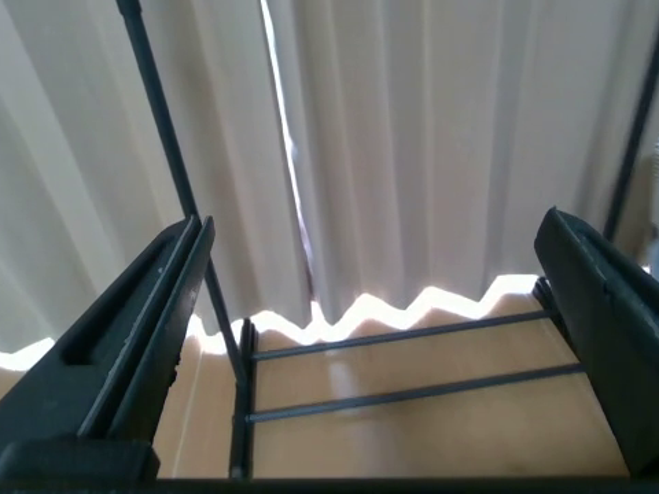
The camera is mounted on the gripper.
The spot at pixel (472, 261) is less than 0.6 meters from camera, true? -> no
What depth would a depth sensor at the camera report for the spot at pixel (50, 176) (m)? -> about 0.887 meters
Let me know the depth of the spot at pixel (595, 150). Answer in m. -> about 0.905 meters
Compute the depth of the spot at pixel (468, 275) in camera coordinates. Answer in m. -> about 1.061 meters
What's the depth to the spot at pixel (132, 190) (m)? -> about 0.903 meters
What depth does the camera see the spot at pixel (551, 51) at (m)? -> about 0.793 meters
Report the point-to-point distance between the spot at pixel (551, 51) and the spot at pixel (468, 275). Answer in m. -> about 0.504 meters
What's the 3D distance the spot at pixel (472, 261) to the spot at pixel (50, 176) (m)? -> about 0.914 meters
